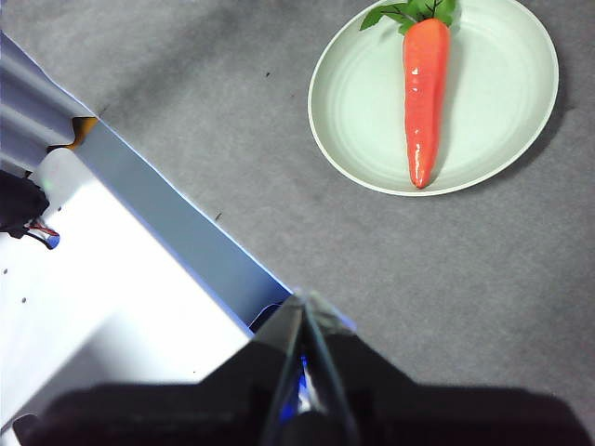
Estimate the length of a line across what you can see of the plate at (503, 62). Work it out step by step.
Actual size ~ 19.6 cm
Edge pixels: (309, 99), (555, 96)
Size in the image = sqrt((555 - 309)**2 + (99 - 96)**2) = 246 px
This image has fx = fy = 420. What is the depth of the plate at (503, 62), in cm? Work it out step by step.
Distance from the camera = focal length * actual size / size in the image = 420 * 19.6 / 246 = 33.5 cm
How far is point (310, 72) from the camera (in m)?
0.415
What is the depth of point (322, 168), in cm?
38.2
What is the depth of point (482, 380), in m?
0.293
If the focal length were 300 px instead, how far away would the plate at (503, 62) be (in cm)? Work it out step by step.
Distance from the camera = focal length * actual size / size in the image = 300 * 19.6 / 246 = 23.9 cm
